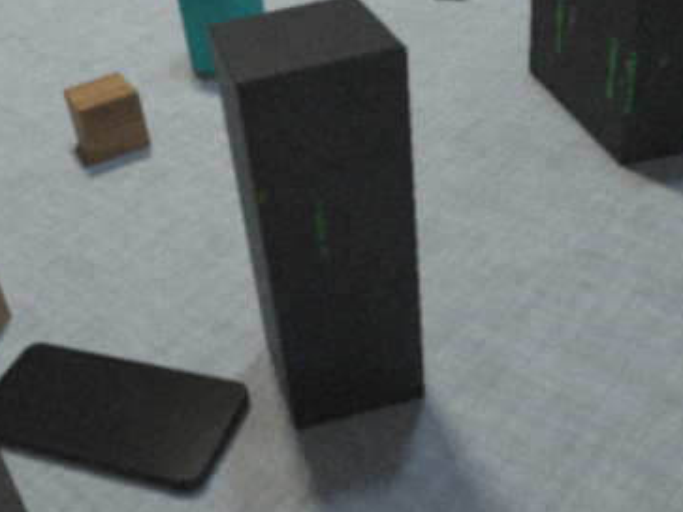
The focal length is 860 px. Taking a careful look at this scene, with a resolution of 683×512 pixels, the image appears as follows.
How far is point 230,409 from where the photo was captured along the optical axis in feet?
1.465

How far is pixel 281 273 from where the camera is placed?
38.2 centimetres

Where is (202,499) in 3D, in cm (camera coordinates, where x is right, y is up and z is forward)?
(-6.7, -11.7, 41.2)

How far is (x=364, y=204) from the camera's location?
1.227ft

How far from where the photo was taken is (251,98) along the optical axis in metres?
0.330

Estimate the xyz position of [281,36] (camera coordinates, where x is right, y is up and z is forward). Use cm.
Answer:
(-2.5, 9.3, 35.8)

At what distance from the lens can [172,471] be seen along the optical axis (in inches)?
16.39

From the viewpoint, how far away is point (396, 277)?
40.3 centimetres

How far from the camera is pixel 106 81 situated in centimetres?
69.4

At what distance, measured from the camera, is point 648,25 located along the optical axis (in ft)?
1.815

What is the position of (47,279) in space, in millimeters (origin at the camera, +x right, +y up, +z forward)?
(-199, -16, 565)

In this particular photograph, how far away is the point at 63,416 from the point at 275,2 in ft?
2.038

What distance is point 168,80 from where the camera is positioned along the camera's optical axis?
2.650 ft
